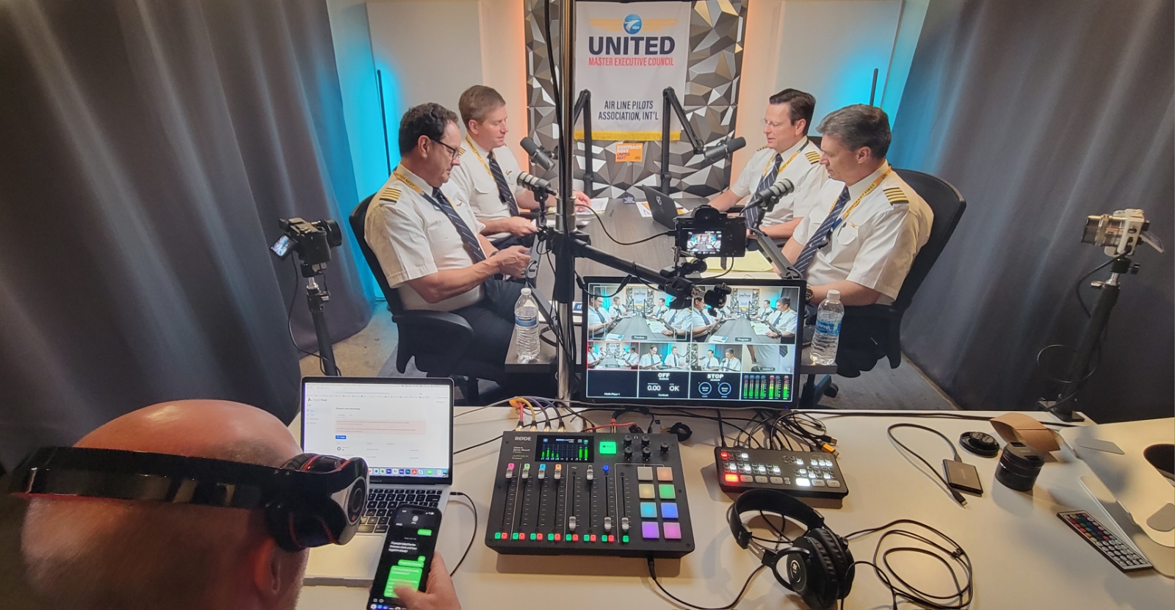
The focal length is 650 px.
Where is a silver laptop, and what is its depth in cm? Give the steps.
Position in the image: (387, 451)
Endpoints: (354, 584), (393, 379)
Apparent size = sqrt((393 - 354)**2 + (584 - 379)**2) = 209 px
Real size ~ 38.1 cm
Depth = focal length * real size / apparent size = 650 * 38.1 / 209 = 118.5 cm
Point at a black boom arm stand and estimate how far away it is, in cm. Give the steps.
Position in the image: (665, 135)
Endpoints: (670, 193), (673, 87)
Apparent size = sqrt((673 - 670)**2 + (193 - 87)**2) = 106 px
Real size ~ 46.9 cm
Depth = focal length * real size / apparent size = 650 * 46.9 / 106 = 287.6 cm
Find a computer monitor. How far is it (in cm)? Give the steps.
Position in the image: (692, 343)
Endpoints: (584, 343), (800, 343)
Apparent size = 800 - 584 = 216 px
Real size ~ 44.7 cm
Depth = focal length * real size / apparent size = 650 * 44.7 / 216 = 134.5 cm
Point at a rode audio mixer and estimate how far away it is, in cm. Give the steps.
Position in the image: (589, 496)
Endpoints: (495, 494), (685, 498)
Apparent size = sqrt((685 - 495)**2 + (498 - 494)**2) = 190 px
Real size ~ 33.6 cm
Depth = focal length * real size / apparent size = 650 * 33.6 / 190 = 114.9 cm
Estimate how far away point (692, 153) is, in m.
3.33
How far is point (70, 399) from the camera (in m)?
1.57
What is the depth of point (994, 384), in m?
2.26
